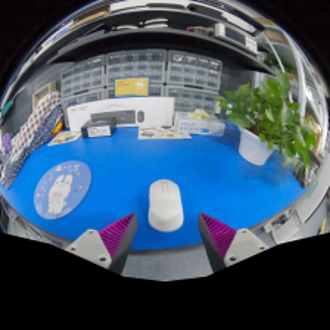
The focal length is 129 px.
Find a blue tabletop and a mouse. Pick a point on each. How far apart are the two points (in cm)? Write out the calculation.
Blue tabletop: at (221, 184), depth ~ 30.4 cm
Mouse: at (165, 203), depth ~ 21.8 cm
Offset in the image plane ~ 14.4 cm
Depth offset = 30.4 - 21.8 = 8.6 cm
Straight-line distance = sqrt(offset in the image plane**2 + depth offset**2) = sqrt(14.4**2 + 8.6**2) = 16.8 cm
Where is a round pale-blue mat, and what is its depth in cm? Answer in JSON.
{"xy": [62, 187], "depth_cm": 24.6}
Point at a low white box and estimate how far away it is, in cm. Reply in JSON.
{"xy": [112, 118], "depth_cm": 51.0}
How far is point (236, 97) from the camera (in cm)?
36.1
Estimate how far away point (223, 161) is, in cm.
38.8
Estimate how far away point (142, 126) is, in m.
0.566
